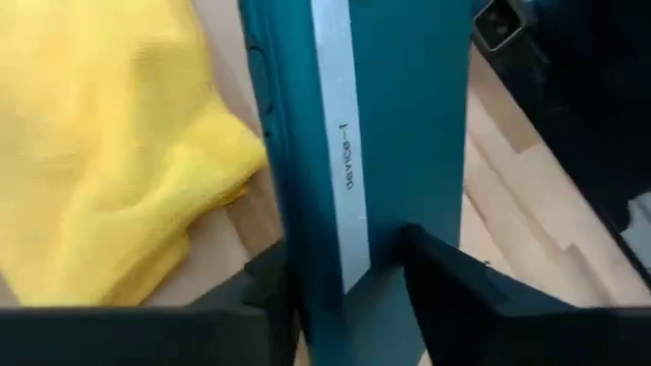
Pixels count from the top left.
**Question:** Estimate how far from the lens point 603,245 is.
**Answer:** I'd estimate 0.327 meters.

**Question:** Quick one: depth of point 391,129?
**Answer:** I'd say 0.085 meters.

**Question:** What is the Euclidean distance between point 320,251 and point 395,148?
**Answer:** I'd say 0.034 meters.

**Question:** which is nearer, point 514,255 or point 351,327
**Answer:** point 351,327

